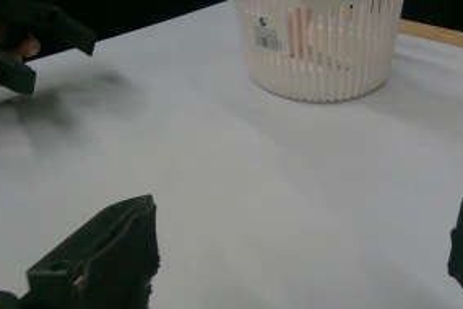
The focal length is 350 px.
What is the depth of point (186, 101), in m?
0.351
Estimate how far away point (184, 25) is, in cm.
53.4
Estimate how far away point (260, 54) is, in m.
0.317
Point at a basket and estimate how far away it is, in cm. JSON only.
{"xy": [322, 43], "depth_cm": 28.4}
